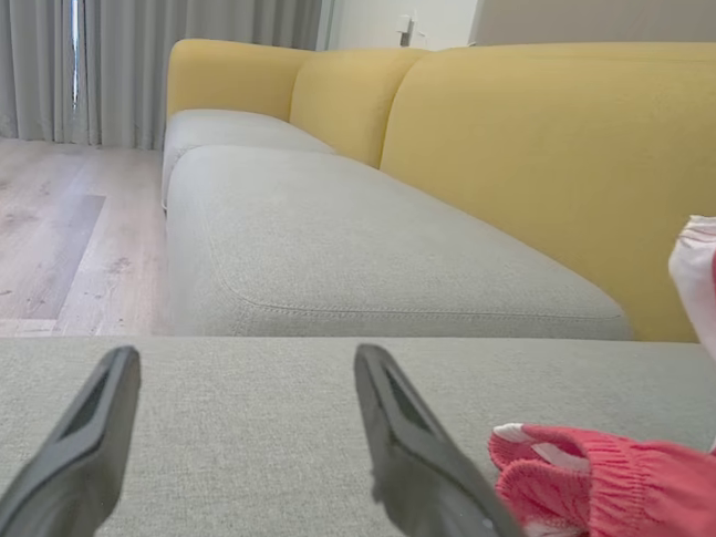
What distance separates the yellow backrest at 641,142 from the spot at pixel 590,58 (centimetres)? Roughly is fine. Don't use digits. twenty-four centimetres
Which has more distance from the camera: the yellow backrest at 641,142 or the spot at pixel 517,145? the spot at pixel 517,145
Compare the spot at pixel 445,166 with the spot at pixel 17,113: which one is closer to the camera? the spot at pixel 445,166
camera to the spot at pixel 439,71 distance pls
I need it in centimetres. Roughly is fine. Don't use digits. one hundred forty-five centimetres
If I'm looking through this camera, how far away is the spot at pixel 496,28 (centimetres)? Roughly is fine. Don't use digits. one hundred eighty centimetres
